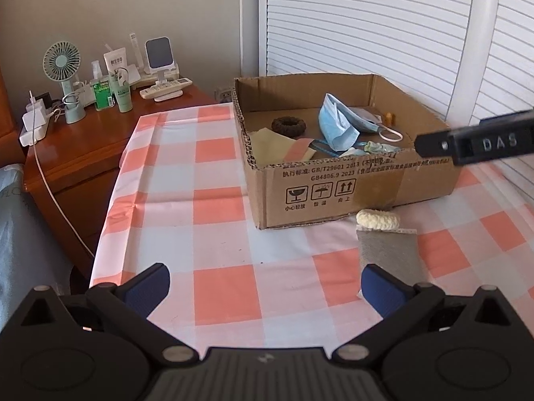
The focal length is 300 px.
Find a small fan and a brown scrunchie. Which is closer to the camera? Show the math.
Small fan: pixel (61, 60), depth ≈ 52.9 cm
Brown scrunchie: pixel (289, 126), depth ≈ 38.8 cm
Depths: 38.8 < 52.9
Closer to the camera: brown scrunchie
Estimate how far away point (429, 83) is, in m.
0.523
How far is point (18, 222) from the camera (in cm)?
40.9
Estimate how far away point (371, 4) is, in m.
0.552
